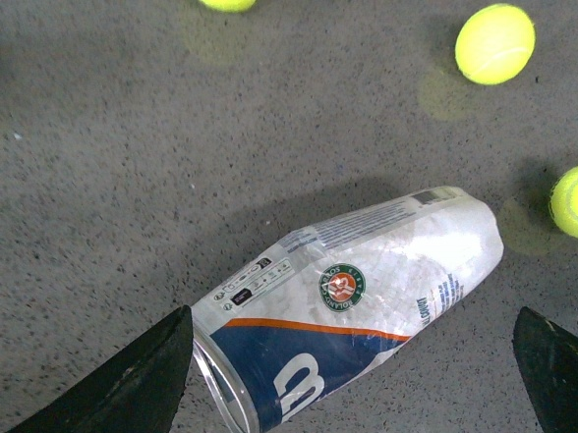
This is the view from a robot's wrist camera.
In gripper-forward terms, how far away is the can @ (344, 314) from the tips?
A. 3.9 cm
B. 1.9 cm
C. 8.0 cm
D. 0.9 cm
C
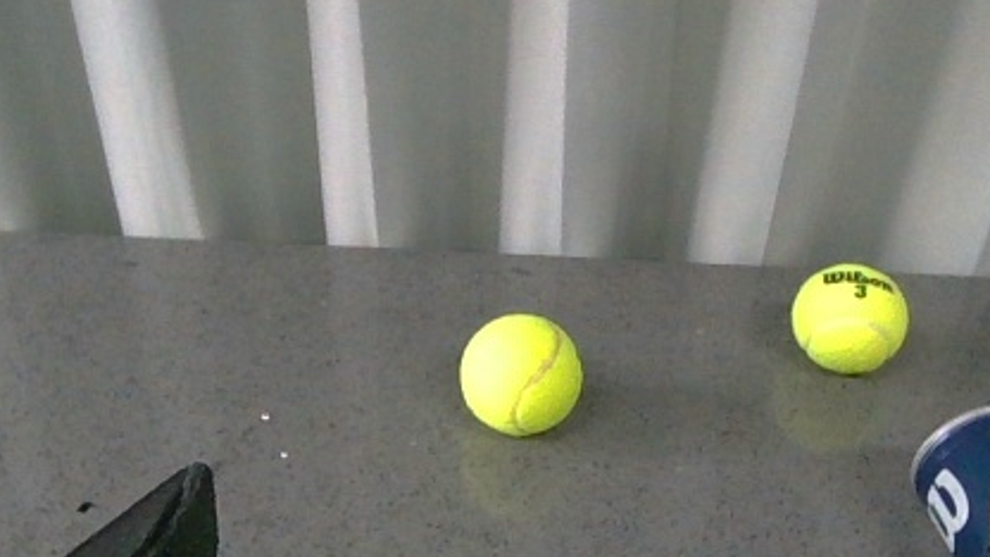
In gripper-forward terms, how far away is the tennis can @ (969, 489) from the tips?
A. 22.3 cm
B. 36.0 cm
A
